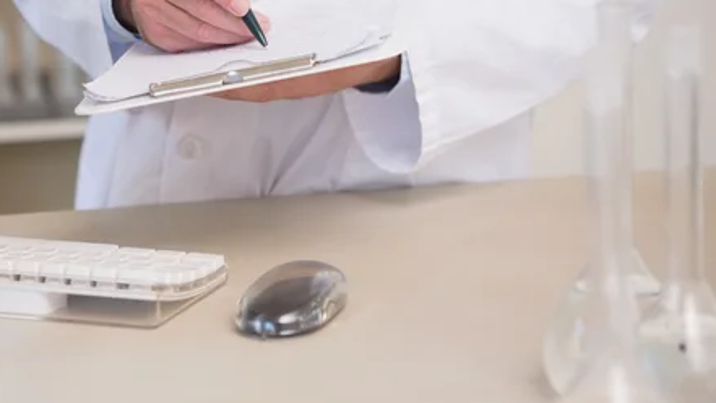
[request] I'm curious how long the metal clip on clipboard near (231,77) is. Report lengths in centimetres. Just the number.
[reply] 10.9
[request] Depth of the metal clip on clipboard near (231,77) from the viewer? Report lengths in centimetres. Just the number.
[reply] 108.5
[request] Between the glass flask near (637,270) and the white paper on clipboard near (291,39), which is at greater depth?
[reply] white paper on clipboard
